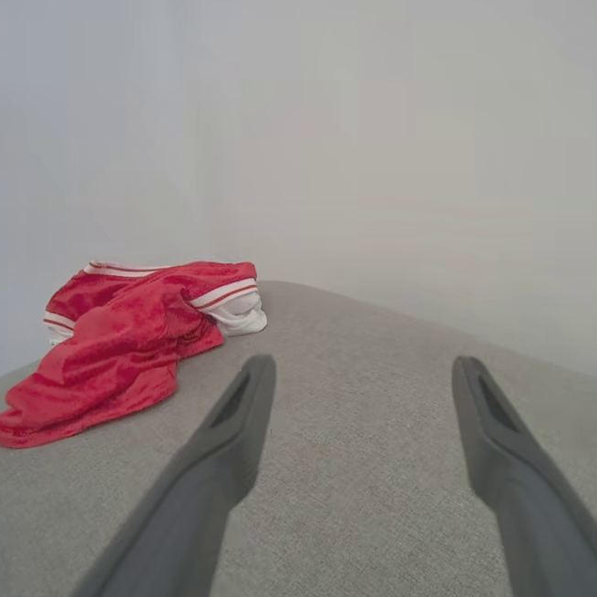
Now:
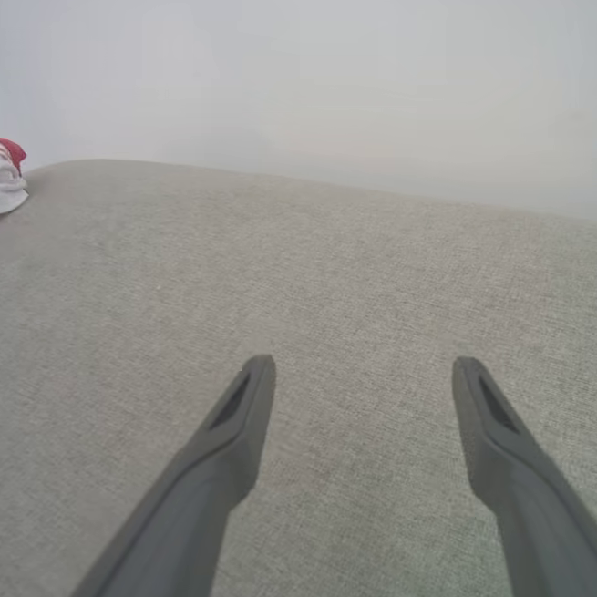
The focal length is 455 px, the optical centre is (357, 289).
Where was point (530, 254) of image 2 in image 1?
out of view
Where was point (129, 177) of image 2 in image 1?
[339, 311]
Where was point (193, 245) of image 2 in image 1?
[424, 393]
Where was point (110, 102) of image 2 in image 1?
[302, 235]
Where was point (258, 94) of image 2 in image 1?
[438, 255]
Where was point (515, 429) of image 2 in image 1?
on the gripper
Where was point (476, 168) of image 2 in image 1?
out of view
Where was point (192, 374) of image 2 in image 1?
[461, 517]
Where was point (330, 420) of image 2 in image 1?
out of view
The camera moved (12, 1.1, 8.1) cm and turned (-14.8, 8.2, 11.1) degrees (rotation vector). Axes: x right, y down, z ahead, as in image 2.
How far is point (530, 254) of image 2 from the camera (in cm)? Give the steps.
In image 1: out of view, so can't triangulate
Depth ≈ 27.6 cm
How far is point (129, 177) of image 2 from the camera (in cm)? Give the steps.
In image 1: (339, 311)
Lens distortion: small
With the camera's turn undone = (339, 311) rotated by (14.8, -8.2, -11.1) degrees = (265, 202)
Shift in x = 265 - 129 = 136 px
Pixels from centre = 265 - 357 = -92 px
Depth = (focal length × move right - pixels from centre × move ahead) / shift = (455 × 12 - (-92) × 8.1) / 136 = (5460 - (-745.2)) / 136 = 6205.2 / 136 = 45.6 cm
